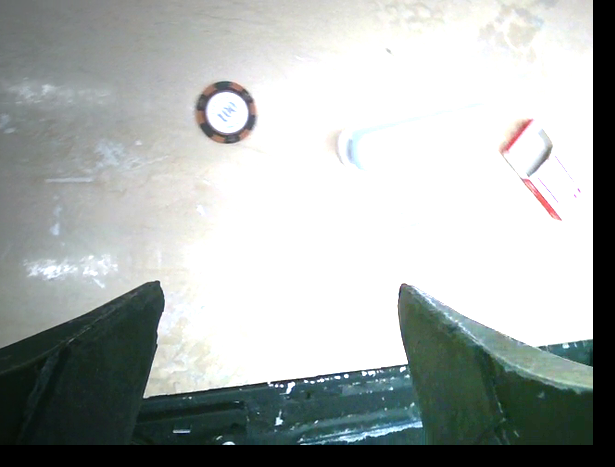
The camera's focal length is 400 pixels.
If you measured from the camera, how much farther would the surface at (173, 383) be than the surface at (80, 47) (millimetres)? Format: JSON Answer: {"estimate_mm": 68}
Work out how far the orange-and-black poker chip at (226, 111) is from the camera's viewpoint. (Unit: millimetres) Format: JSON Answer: {"estimate_mm": 263}
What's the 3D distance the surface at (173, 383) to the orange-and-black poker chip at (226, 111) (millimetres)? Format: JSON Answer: {"estimate_mm": 203}
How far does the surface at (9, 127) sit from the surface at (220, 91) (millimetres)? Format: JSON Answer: {"estimate_mm": 124}
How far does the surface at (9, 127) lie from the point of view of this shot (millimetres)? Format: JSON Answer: {"estimate_mm": 229}
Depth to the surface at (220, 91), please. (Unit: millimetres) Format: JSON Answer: {"estimate_mm": 259}
